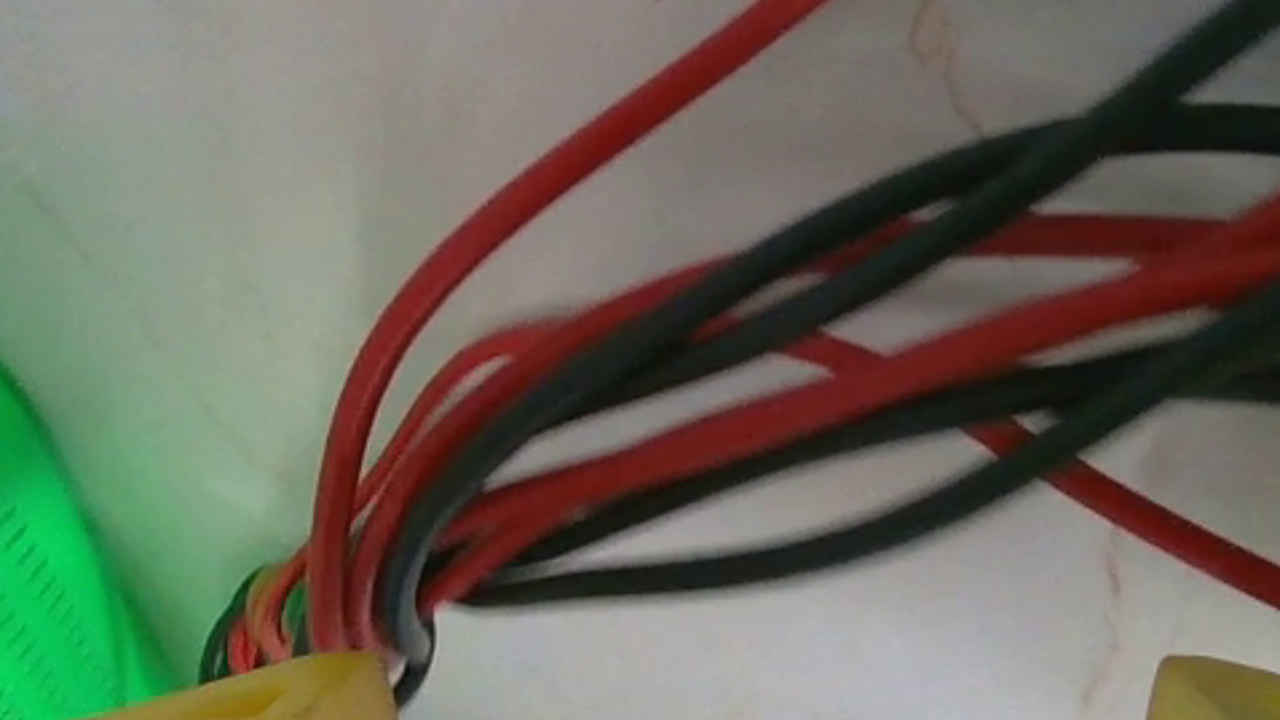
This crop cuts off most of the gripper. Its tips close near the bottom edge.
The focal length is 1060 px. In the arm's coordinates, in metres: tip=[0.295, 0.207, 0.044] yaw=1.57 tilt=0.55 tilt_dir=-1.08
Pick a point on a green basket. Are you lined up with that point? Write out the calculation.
Green basket: at (28, 641)
Where the gripper would land: (906, 481)
Error right in the image ≈ -0.202 m
Error up in the image ≈ -0.135 m
Image right, in the arm's axes = (cos(yaw), sin(yaw)) = (cos(1.57), sin(1.57)) = (0.001, 1.000)
Image up, in the arm's axes = (-sin(yaw), cos(yaw)) = (-1.000, 0.001)
Move = error right * image right + error up * image up = -0.202 * (0.001, 1.000) + (-0.135) * (-1.000, 0.001) = (0.135, -0.202) m
Target = tip + move = (0.295, 0.207) + (0.135, -0.202) = (0.430, 0.005) m
Length of the move = sqrt(0.135^2 + (-0.202)^2) = 0.243 m
Lined up (within 0.02 m)? 0.243 >= 0.02, so no
